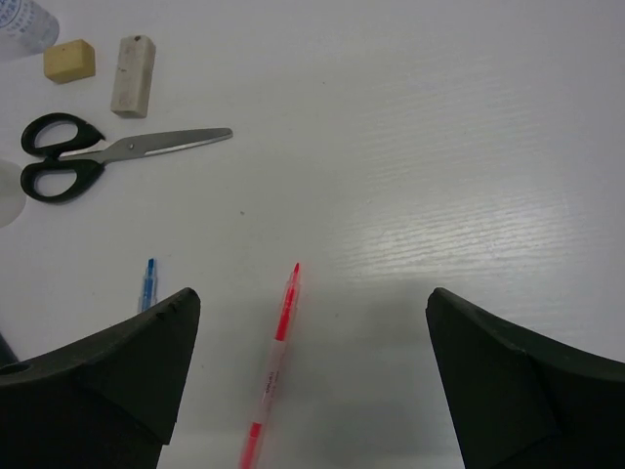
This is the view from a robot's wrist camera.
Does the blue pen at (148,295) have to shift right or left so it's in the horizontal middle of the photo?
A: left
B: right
B
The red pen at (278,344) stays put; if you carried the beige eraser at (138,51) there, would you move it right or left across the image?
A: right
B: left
A
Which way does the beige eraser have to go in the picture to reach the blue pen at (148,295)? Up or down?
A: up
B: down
B
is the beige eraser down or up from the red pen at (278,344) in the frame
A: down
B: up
B
